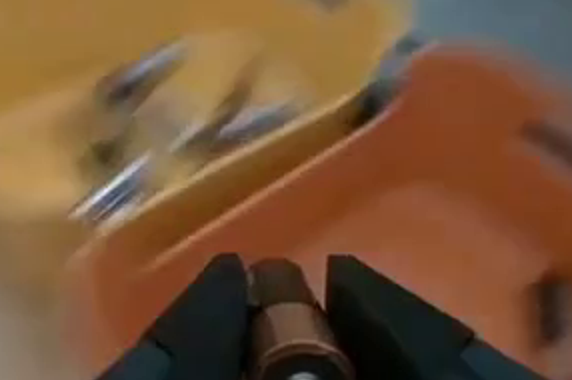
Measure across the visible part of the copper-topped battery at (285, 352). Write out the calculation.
Real size: about 1.1 cm
Edge pixels: (251, 352), (343, 352)
Size in pixels = 343 - 251 = 92 px
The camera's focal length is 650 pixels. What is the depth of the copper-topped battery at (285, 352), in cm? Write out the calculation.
Depth = focal length * real size / size in pixels = 650 * 1.1 / 92 = 7.8 cm
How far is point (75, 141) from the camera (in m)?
0.319
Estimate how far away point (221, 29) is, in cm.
37.3
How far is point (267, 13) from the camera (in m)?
0.352
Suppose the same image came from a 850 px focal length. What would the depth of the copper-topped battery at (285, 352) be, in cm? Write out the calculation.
Depth = focal length * real size / size in pixels = 850 * 1.1 / 92 = 10.2 cm
